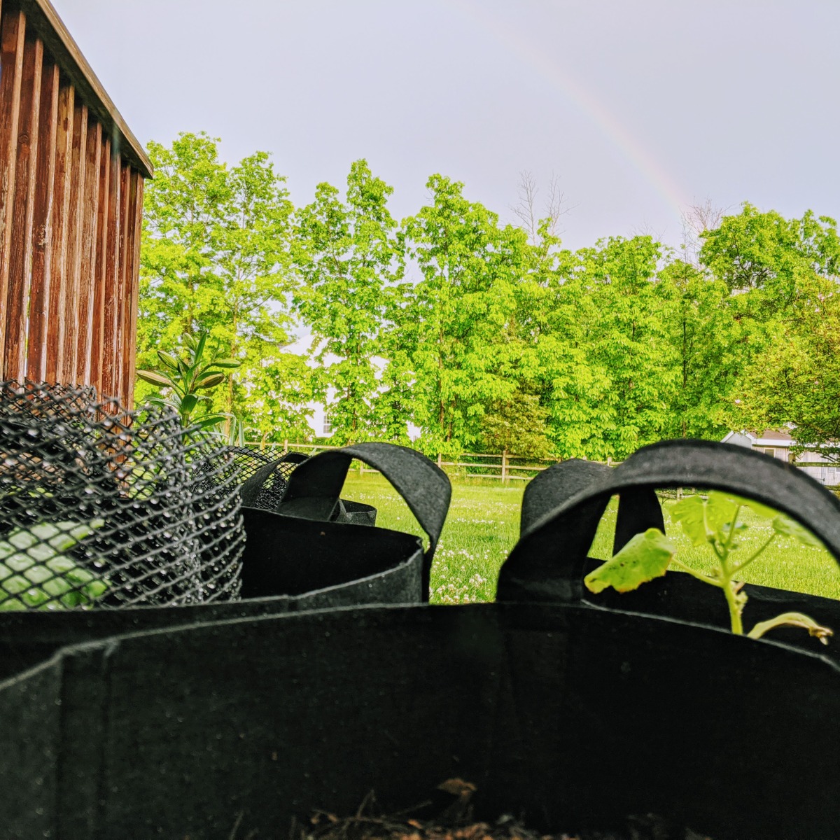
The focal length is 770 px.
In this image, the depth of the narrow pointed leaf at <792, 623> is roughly 51.7 centimeters.
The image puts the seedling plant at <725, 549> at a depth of 54.3 centimeters.
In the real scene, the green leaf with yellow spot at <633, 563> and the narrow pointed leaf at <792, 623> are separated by 11.0 centimeters, point to point.
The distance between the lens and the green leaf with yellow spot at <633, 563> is 53.2 centimeters.
